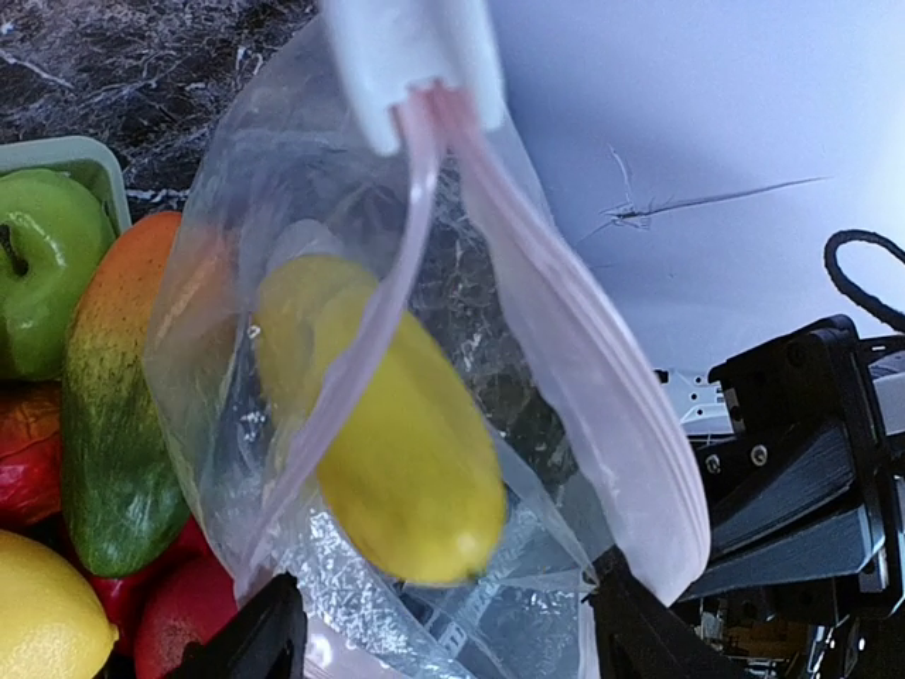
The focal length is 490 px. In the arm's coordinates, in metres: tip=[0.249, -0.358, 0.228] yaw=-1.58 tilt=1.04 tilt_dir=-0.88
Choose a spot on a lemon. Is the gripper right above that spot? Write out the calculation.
Lemon: pixel (77, 630)
Where the gripper would land: (198, 513)
Offset right in the image ~ -0.061 m
Offset up in the image ~ -0.030 m
Image right, in the arm's axes = (cos(yaw), sin(yaw)) = (cos(-1.58), sin(-1.58)) = (-0.009, -1.000)
Image up, in the arm's axes = (-sin(yaw), cos(yaw)) = (1.000, -0.009)
Move = offset right * image right + offset up * image up = -0.061 * (-0.009, -1.000) + (-0.030) * (1.000, -0.009) = (-0.029, 0.061) m
Target = tip + move = (0.249, -0.358) + (-0.029, 0.061) = (0.220, -0.297) m
Length of the move = sqrt((-0.029)**2 + 0.061**2) = 0.068 m
Lined up (within 0.02 m)? 0.068 >= 0.02, so no
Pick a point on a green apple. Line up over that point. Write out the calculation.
Green apple: pixel (54, 225)
Where the gripper would land: (198, 513)
Offset right in the image ~ -0.070 m
Offset up in the image ~ 0.098 m
Image right, in the arm's axes = (cos(yaw), sin(yaw)) = (cos(-1.58), sin(-1.58)) = (-0.009, -1.000)
Image up, in the arm's axes = (-sin(yaw), cos(yaw)) = (1.000, -0.009)
Move = offset right * image right + offset up * image up = -0.070 * (-0.009, -1.000) + 0.098 * (1.000, -0.009) = (0.099, 0.069) m
Target = tip + move = (0.249, -0.358) + (0.099, 0.069) = (0.348, -0.289) m
Length of the move = sqrt(0.099**2 + 0.069**2) = 0.121 m
Already lined up (within 0.02 m)? 0.121 >= 0.02, so no
